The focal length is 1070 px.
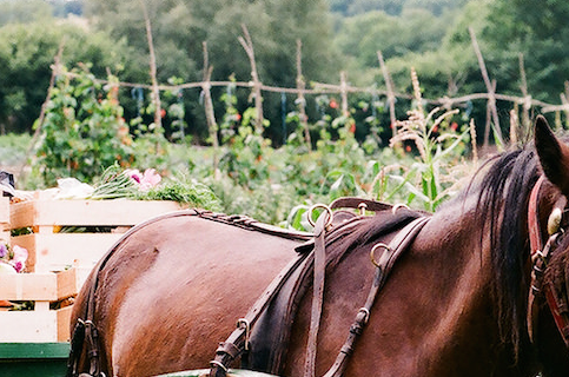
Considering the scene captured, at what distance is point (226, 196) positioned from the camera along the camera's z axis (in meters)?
9.63

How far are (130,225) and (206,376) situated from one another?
5.52 ft

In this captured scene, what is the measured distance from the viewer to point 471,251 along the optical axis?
2427 millimetres

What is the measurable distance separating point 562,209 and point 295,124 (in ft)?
27.1

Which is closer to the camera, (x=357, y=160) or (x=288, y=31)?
(x=357, y=160)

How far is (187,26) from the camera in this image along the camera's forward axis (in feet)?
141

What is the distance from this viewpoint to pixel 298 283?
2770 mm

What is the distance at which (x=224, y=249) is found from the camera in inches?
134

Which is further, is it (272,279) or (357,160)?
(357,160)

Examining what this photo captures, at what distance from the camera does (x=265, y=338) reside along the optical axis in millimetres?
2735

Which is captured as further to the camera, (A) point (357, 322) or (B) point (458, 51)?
(B) point (458, 51)

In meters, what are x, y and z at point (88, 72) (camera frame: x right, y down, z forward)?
(-1.86, -1.10, 10.10)

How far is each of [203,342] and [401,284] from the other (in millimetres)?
680

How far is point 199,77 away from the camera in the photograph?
4085cm

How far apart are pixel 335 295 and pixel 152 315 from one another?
0.80 metres

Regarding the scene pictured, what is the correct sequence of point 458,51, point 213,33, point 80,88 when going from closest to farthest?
point 80,88
point 213,33
point 458,51

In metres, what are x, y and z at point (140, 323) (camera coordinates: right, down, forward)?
(-0.45, 0.42, 3.31)

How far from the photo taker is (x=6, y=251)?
4052 millimetres

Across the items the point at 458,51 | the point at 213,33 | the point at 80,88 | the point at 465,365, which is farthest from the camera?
the point at 458,51

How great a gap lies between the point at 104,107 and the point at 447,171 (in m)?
3.46

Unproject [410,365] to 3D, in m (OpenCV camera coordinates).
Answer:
(0.29, 0.41, 2.49)

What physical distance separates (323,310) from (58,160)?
7.31m

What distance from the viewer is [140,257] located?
3.72 meters
